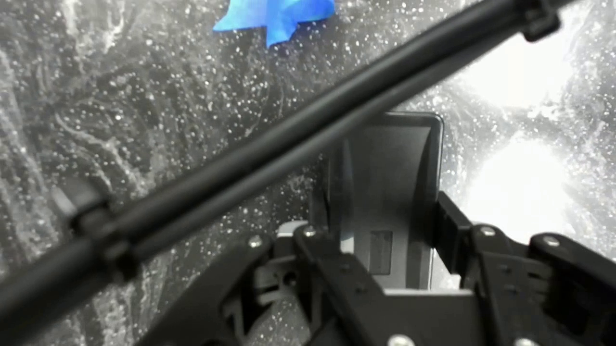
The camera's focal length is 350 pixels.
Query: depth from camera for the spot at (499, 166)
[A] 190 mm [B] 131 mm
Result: [A] 190 mm
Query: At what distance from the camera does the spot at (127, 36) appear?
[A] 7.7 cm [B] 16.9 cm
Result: [B] 16.9 cm
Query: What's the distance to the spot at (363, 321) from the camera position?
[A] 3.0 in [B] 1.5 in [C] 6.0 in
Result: [A] 3.0 in
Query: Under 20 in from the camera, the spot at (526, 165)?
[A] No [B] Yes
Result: [B] Yes
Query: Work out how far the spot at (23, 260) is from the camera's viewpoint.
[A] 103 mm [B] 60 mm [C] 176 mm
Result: [C] 176 mm
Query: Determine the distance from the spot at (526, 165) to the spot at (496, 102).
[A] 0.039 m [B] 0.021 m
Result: [A] 0.039 m
